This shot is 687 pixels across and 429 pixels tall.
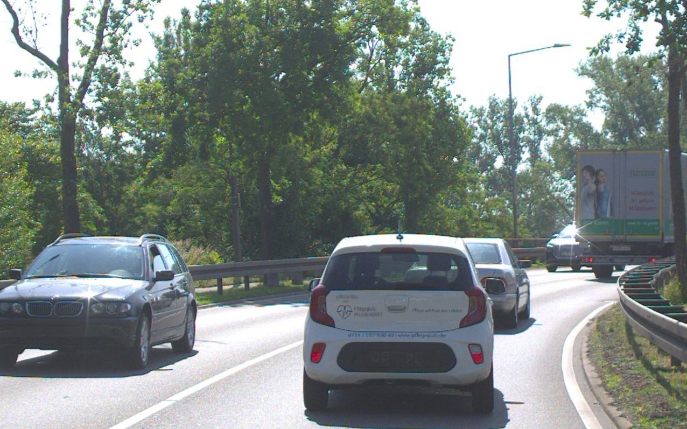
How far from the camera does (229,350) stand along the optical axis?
2260 centimetres

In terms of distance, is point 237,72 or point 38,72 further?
point 237,72

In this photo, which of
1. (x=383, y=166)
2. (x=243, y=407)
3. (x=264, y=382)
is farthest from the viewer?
(x=383, y=166)

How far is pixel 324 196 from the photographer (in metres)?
59.5

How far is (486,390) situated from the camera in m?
14.5

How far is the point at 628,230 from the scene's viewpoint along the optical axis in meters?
52.0

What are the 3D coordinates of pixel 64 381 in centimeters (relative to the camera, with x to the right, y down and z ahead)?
(-273, 163, 1802)

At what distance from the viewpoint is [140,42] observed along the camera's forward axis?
3359cm

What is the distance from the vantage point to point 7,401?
1596cm

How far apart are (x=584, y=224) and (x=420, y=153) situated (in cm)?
991

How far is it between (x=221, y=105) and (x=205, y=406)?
30.1 metres

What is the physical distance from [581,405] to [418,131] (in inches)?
1724

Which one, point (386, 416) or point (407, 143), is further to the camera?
point (407, 143)

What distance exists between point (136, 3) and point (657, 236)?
22.7 metres

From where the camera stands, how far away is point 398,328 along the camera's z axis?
48.0ft

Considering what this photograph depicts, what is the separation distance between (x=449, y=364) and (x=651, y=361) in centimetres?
480

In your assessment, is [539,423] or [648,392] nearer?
[539,423]

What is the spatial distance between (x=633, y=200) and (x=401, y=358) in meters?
38.2

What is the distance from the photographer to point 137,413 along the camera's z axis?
15.2 m

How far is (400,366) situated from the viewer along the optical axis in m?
14.6

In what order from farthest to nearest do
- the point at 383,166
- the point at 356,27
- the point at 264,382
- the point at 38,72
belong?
the point at 383,166 → the point at 356,27 → the point at 38,72 → the point at 264,382

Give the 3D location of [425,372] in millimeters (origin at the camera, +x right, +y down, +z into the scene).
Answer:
(643, 1234, 14527)

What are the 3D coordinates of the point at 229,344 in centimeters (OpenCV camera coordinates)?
(-147, 166, 2363)
